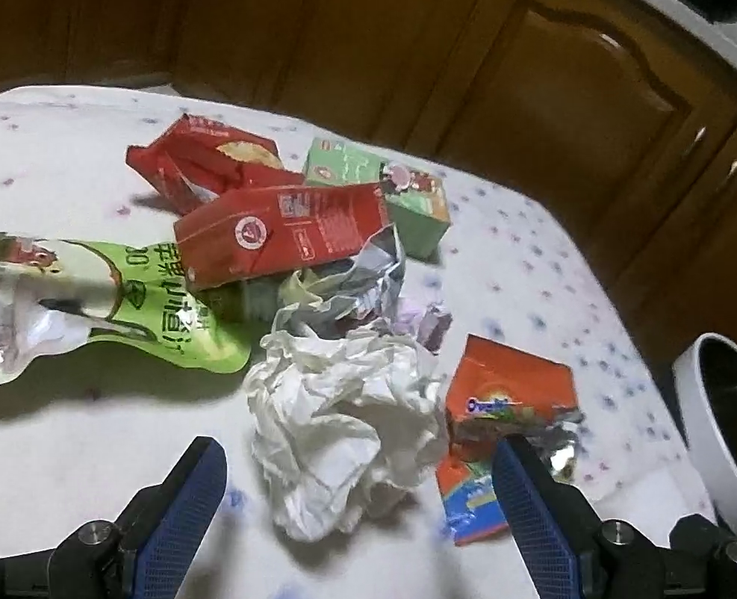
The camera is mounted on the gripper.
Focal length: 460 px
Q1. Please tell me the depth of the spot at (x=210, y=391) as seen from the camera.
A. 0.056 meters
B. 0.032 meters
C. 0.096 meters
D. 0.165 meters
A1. D. 0.165 meters

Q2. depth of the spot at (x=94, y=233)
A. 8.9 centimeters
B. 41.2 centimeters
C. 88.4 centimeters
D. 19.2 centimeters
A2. D. 19.2 centimeters

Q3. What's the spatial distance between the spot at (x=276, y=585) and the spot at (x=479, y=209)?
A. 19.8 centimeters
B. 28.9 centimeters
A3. B. 28.9 centimeters

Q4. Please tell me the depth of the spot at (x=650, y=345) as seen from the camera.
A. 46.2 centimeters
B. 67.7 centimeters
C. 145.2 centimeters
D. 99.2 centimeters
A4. B. 67.7 centimeters

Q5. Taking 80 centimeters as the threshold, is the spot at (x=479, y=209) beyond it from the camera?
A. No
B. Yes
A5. A. No

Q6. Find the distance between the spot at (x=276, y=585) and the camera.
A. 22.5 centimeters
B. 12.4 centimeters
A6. B. 12.4 centimeters

